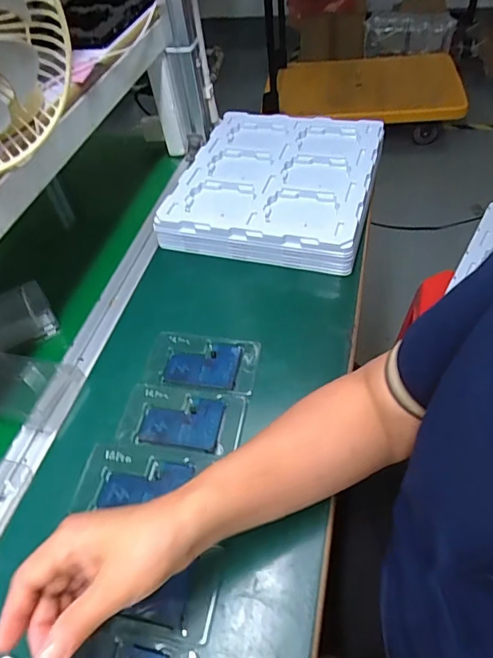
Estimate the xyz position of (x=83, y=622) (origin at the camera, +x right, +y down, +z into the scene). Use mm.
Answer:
(-99, 178, 282)

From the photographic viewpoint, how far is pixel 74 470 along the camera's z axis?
0.463m

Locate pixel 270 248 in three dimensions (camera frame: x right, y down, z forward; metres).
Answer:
(0.032, -0.108, 0.623)

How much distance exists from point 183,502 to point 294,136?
63.5 centimetres

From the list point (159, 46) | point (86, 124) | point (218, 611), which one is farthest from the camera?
point (159, 46)

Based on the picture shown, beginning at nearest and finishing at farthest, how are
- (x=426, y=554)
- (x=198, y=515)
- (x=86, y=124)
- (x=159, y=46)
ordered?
(x=426, y=554) < (x=198, y=515) < (x=86, y=124) < (x=159, y=46)

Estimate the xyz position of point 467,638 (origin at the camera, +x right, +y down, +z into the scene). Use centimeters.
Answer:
(11.7, 16.4, 24.6)

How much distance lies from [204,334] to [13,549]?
11.39 inches

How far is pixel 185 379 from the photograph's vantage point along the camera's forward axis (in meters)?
0.524

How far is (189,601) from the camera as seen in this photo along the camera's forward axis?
38.3 cm

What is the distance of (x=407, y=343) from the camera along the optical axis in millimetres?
376

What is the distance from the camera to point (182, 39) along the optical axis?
2.440 ft

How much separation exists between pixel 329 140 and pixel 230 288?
0.322 metres

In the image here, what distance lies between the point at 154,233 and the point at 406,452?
1.502 feet

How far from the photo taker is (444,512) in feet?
0.905

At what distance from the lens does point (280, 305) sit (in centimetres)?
60.5

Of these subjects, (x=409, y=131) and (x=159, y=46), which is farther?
(x=409, y=131)

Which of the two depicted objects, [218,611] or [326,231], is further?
[326,231]

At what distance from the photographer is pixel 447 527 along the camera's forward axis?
271 mm

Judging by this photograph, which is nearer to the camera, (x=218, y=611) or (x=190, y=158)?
(x=218, y=611)

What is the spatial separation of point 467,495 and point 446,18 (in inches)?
101.69

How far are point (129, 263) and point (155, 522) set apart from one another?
0.434m

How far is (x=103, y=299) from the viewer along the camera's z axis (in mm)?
626
